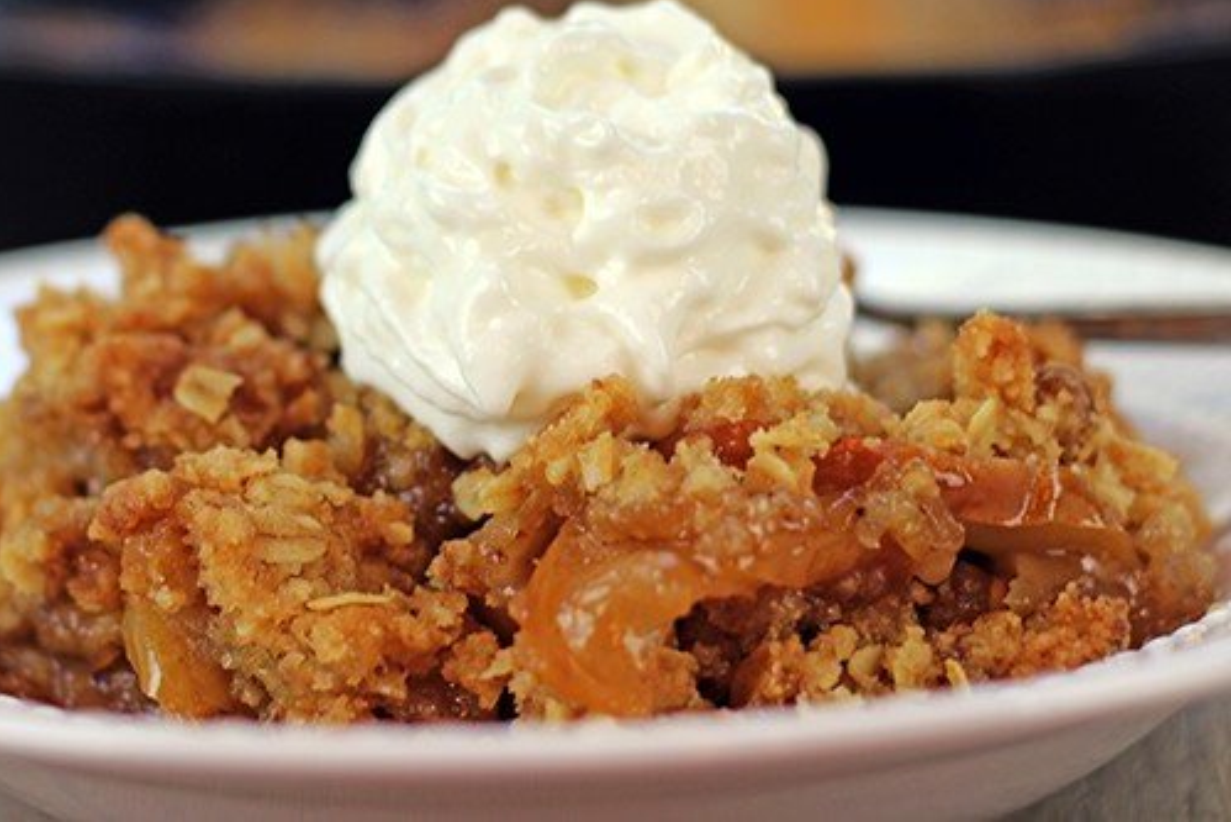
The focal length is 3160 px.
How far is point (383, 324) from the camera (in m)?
0.348
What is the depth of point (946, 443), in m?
0.325
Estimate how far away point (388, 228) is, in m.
0.350
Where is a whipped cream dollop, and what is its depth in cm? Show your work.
Pixel: (580, 225)
Endpoints: (324, 275), (822, 181)
Apparent size = √((822 - 324)² + (275 - 181)²) = 507 px
Physical size ≈ 5.5 cm
Distance = focal length × physical size / apparent size = 3160 × 5.5 / 507 = 34.3 cm
